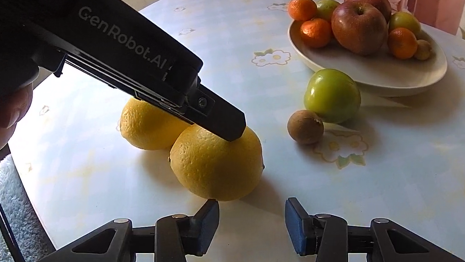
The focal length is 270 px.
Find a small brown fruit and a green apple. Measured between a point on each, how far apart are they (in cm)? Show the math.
Small brown fruit: at (305, 127), depth ≈ 20.0 cm
Green apple: at (331, 96), depth ≈ 20.0 cm
Difference in the image plane ≈ 3.3 cm
Depth difference = 20.0 - 20.0 = 0.0 cm
Straight-line distance = sqrt(difference in the image plane^2 + depth difference^2) = sqrt(3.3^2 + 0.0^2) = 3.3 cm
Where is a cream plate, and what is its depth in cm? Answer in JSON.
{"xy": [388, 73], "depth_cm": 26.1}
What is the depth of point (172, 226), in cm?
8.7
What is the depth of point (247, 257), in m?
0.161
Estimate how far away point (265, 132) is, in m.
0.231
